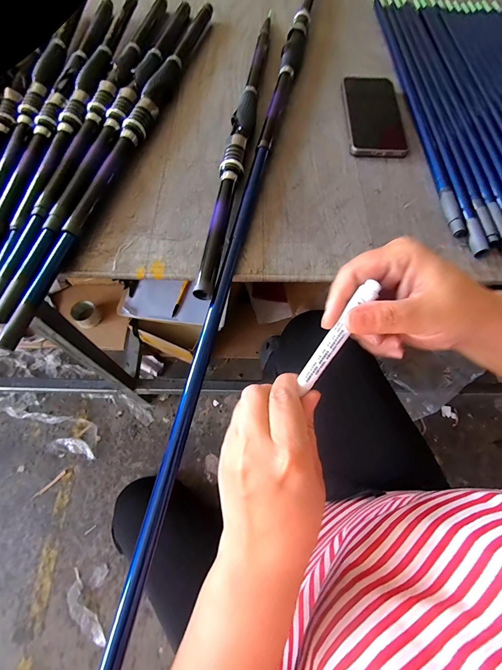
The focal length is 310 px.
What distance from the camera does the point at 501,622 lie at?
16.7 centimetres

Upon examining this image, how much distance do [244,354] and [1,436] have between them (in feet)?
2.801

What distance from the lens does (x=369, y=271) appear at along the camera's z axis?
0.196 m

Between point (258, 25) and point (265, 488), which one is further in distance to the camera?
point (258, 25)

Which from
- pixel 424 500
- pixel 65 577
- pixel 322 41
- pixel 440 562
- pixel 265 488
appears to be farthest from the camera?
pixel 65 577

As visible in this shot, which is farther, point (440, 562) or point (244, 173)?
point (244, 173)

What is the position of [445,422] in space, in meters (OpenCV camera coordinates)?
(0.667, 0.300, 1.052)

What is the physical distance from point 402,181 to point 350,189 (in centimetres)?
7.1

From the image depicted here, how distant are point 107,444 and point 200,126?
38.02 inches

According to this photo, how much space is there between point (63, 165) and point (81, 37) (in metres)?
0.293

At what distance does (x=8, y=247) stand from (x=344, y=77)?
519 mm

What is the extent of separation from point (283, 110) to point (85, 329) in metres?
0.882

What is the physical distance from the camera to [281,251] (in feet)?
1.128

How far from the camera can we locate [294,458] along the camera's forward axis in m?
0.172

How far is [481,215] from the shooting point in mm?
353

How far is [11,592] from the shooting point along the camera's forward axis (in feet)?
2.789

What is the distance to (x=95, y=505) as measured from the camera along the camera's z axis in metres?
0.940

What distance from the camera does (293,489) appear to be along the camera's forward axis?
17.2 cm

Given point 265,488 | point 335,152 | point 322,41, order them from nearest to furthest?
1. point 265,488
2. point 335,152
3. point 322,41

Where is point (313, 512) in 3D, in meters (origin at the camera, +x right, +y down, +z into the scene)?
(0.038, 0.107, 0.185)

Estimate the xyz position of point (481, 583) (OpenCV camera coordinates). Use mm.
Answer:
(138, 149, 183)

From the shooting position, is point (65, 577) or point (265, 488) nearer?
point (265, 488)

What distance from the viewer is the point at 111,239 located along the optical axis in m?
0.350
